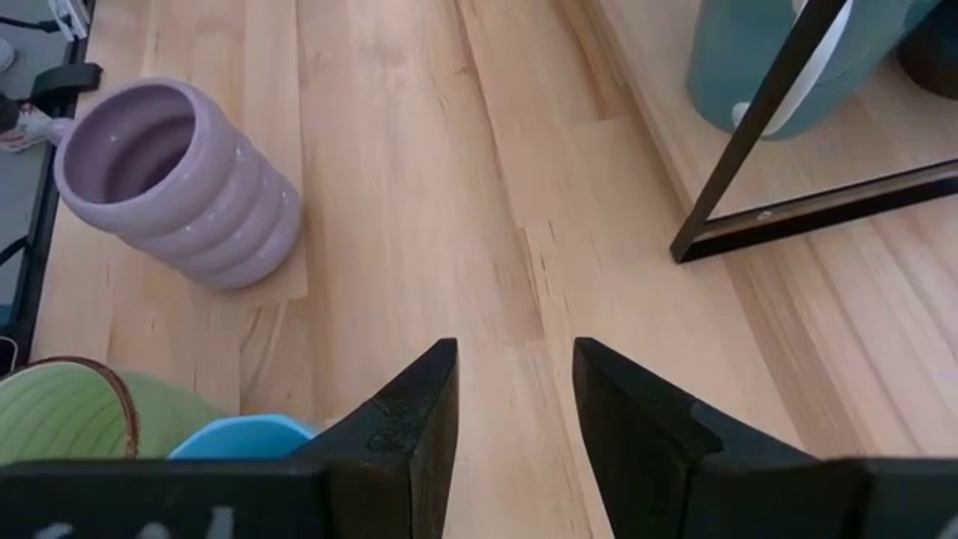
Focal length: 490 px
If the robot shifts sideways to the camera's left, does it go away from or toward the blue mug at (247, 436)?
toward
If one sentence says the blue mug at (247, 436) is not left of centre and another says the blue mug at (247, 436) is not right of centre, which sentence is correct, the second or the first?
the second
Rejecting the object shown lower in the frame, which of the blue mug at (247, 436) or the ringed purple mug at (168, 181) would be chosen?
the ringed purple mug
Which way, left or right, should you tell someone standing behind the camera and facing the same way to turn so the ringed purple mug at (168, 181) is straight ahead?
left
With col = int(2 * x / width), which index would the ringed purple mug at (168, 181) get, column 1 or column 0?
column 0
